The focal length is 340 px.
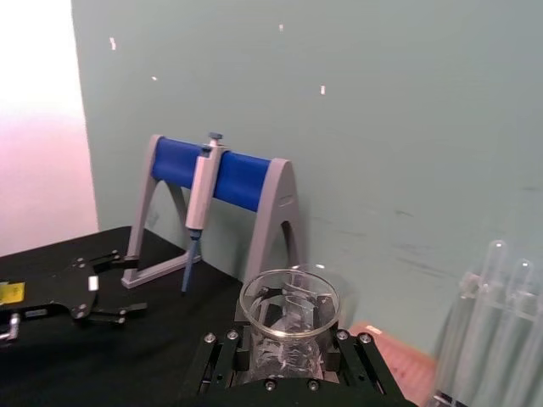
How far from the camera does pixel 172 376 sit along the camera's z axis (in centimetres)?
42.3

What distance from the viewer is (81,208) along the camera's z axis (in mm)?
1062

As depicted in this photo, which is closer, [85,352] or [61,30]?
[85,352]

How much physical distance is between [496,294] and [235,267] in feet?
1.44

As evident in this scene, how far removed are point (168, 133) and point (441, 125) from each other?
0.54 m

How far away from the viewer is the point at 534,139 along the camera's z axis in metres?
0.31

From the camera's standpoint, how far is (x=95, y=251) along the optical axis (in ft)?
2.39

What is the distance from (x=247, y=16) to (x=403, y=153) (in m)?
0.32

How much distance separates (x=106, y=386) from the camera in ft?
1.32

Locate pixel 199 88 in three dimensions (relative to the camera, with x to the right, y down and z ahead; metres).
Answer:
(-0.129, -0.214, 0.619)

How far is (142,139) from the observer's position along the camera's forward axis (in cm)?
79.5

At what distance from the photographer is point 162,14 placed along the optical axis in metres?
0.65

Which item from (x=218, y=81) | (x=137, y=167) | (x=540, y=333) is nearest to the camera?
(x=540, y=333)

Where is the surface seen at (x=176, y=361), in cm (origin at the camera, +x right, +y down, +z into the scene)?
(-12.6, 21.3, 44.7)

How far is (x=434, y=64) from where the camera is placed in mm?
354

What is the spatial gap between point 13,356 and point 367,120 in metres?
0.56

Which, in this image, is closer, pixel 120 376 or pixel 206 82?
pixel 120 376

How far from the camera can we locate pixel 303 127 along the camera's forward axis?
48.4cm

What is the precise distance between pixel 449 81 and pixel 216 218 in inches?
18.12

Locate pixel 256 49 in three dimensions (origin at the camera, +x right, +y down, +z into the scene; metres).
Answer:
(-0.020, -0.238, 0.513)

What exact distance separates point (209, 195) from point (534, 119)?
37.2cm

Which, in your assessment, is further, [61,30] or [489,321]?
[61,30]

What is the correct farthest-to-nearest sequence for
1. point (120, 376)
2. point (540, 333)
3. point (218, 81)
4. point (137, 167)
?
point (137, 167), point (218, 81), point (120, 376), point (540, 333)
